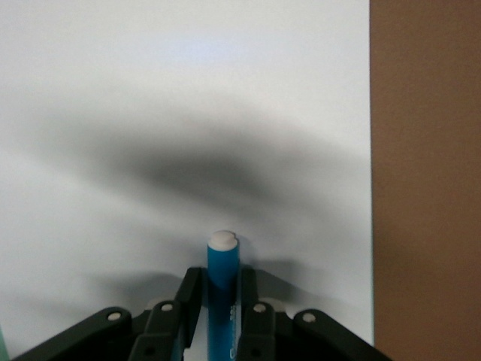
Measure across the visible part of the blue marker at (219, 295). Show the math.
True span ≈ 1.4 cm
Endpoints: (208, 295), (235, 295)
Span in the image = 235 - 208 = 27 px
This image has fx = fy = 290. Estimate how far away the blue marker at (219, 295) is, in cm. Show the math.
Depth = focal length * true span / span in the image = 290 * 1.4 / 27 = 15.0 cm
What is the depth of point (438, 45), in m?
0.14
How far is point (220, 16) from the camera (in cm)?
13.5
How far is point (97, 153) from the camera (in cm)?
14.5
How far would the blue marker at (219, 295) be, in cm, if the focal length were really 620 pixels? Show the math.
Depth = focal length * true span / span in the image = 620 * 1.4 / 27 = 32.1 cm
